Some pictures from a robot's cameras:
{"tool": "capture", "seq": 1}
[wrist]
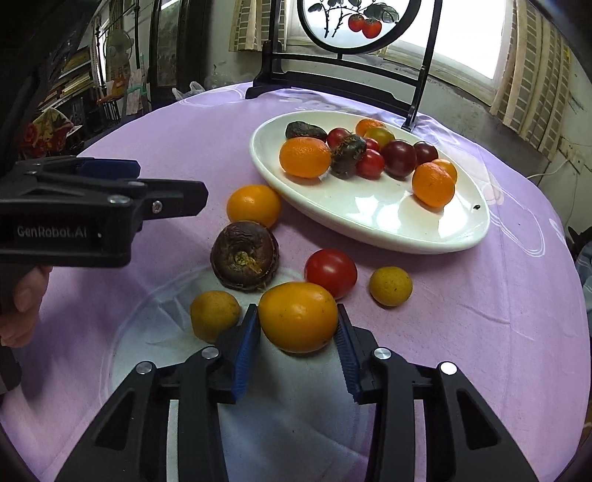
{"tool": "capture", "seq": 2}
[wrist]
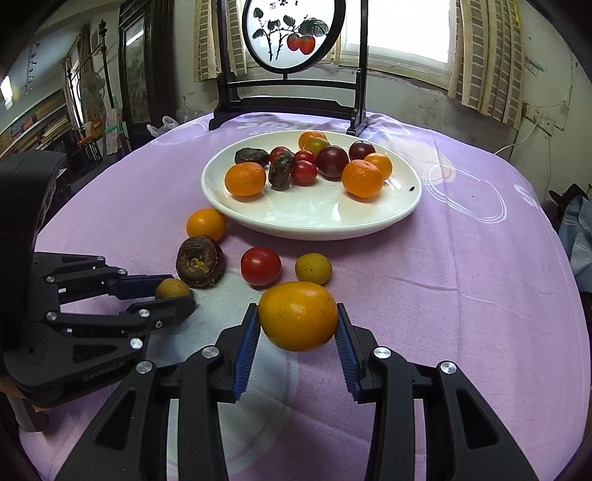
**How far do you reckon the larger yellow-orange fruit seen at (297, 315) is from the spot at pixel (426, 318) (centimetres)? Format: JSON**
{"result_cm": 11.6}

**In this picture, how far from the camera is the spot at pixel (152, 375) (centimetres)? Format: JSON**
{"result_cm": 5.7}

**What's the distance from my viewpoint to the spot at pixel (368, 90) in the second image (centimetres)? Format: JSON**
{"result_cm": 81.0}

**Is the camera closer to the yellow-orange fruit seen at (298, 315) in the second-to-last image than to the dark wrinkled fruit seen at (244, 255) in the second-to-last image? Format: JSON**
{"result": true}

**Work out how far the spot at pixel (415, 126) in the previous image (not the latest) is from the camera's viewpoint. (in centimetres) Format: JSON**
{"result_cm": 37.9}

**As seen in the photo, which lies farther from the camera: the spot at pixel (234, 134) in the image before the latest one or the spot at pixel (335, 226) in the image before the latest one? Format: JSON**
{"result": "spot at pixel (234, 134) in the image before the latest one"}

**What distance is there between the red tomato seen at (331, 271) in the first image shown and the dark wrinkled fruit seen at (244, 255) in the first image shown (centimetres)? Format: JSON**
{"result_cm": 5.0}

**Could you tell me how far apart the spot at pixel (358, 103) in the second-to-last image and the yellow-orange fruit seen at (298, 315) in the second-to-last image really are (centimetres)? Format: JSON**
{"result_cm": 49.2}

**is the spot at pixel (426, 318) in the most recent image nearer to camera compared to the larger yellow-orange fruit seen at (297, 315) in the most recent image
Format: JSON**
{"result": false}

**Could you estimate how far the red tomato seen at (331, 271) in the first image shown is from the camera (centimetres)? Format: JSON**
{"result_cm": 12.3}

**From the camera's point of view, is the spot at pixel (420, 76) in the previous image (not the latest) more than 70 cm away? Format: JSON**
{"result": false}

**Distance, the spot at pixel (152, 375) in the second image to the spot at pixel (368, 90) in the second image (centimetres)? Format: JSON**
{"result_cm": 114.5}

